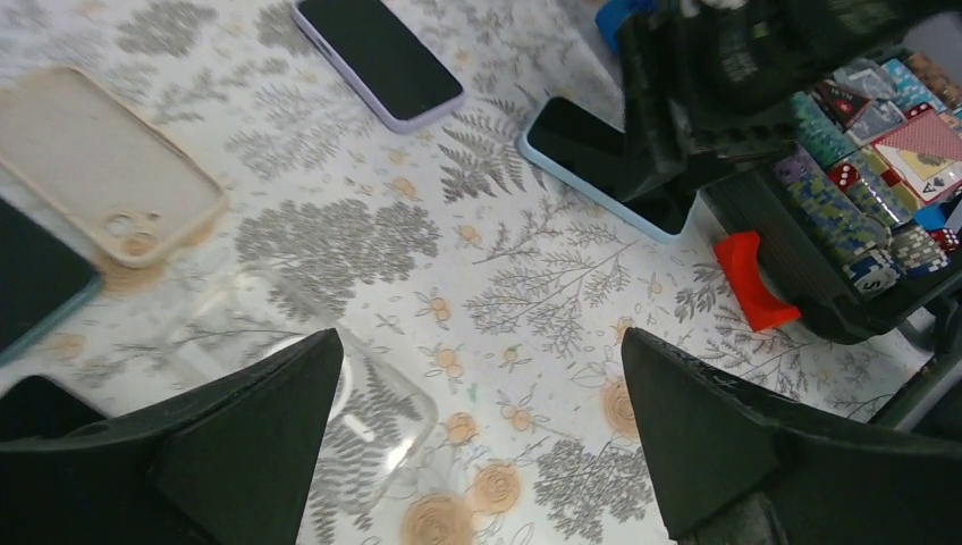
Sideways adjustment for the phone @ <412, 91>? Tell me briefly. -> 2.1 in left or so.
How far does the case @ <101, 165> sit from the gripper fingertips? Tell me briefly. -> The case @ <101, 165> is 11.7 in away.
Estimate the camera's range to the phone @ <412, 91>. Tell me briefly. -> 15.0 in, roughly.
